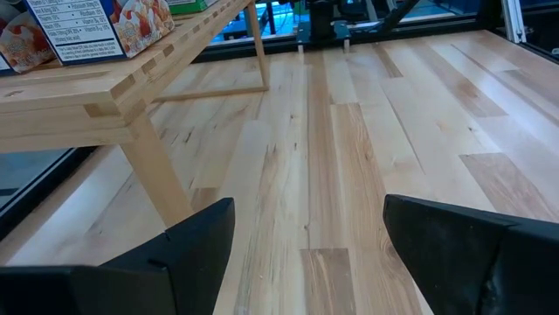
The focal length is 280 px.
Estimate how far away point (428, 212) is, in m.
0.079
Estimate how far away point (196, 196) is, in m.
0.321
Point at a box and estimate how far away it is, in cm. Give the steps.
Pixel: (98, 30)
Edge pixels: (44, 32), (169, 32)
Size in the image = 169 - 44 = 125 px
Actual size ~ 7.3 cm
Distance = focal length * actual size / size in the image = 280 * 7.3 / 125 = 16.4 cm
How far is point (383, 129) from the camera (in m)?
0.380
